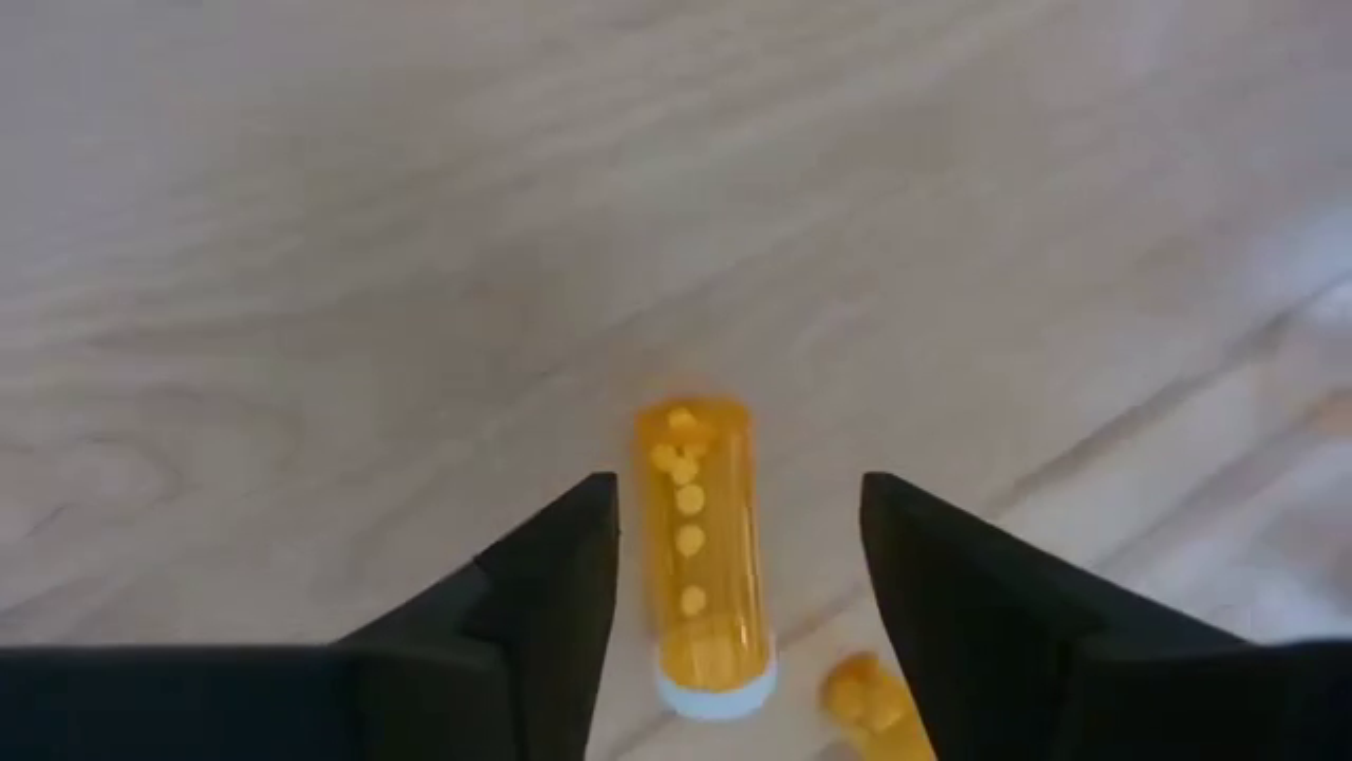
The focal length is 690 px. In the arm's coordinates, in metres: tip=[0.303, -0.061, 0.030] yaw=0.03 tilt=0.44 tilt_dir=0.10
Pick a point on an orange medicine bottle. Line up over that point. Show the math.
Orange medicine bottle: at (702, 554)
Where the gripper would land: (672, 444)
Error right in the picture ≈ 0.003 m
Error up in the picture ≈ -0.022 m
Picture right, in the arm's axes = (cos(yaw), sin(yaw)) = (cos(0.03), sin(0.03)) = (1.000, 0.030)
Picture up, in the arm's axes = (-sin(yaw), cos(yaw)) = (-0.030, 1.000)
Move = error right × picture right + error up × picture up = 0.003 × (1.000, 0.030) + (-0.022) × (-0.030, 1.000) = (0.004, -0.022) m
Target = tip + move = (0.303, -0.061) + (0.004, -0.022) = (0.307, -0.083) m
Distance to move = √(0.004² + (-0.022)²) = 0.022 m
Lined up to begin with (within 0.02 m)? 0.022 ≥ 0.02, so no
